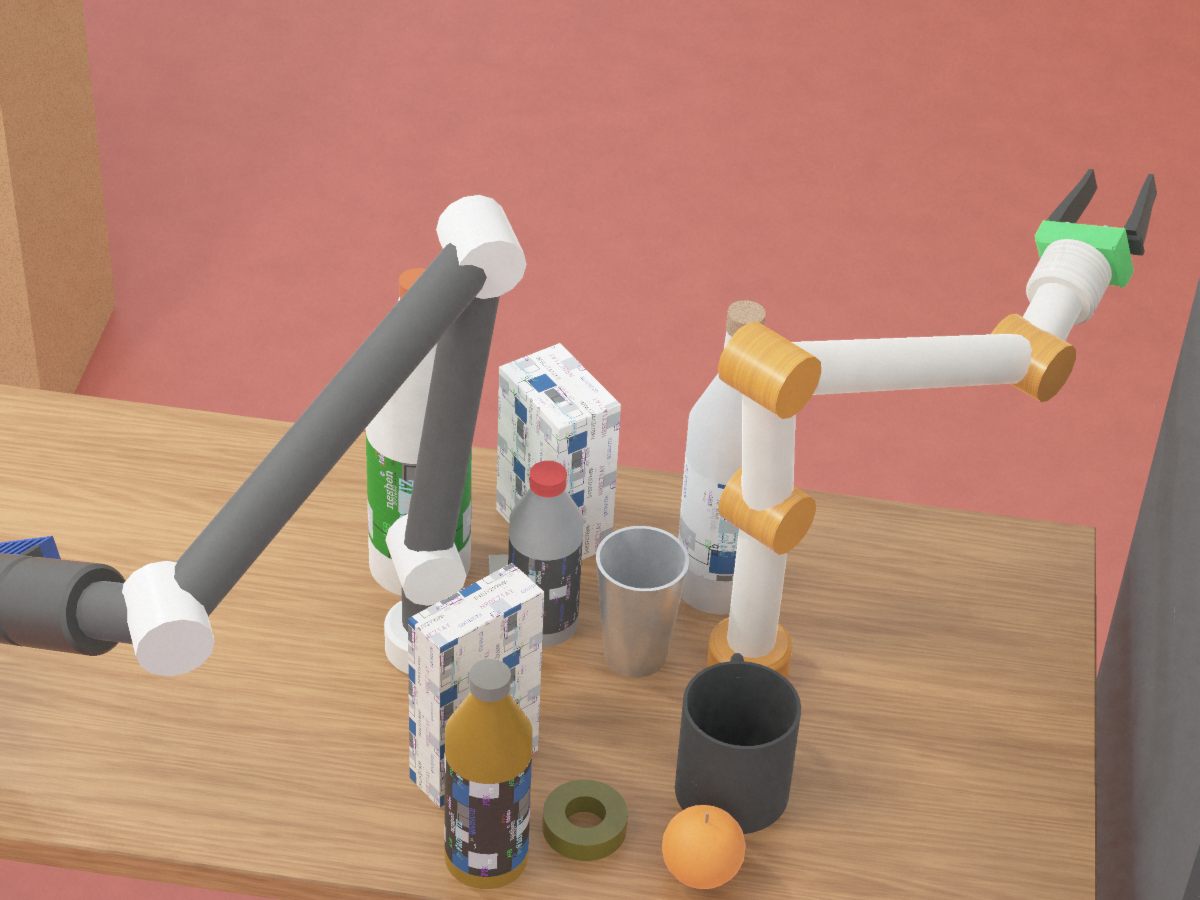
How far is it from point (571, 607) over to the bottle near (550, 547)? 0.08 m
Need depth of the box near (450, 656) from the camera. 1.87 m
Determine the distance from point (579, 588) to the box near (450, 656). 0.25 m
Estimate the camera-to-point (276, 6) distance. 4.34 m
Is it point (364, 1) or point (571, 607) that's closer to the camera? point (571, 607)
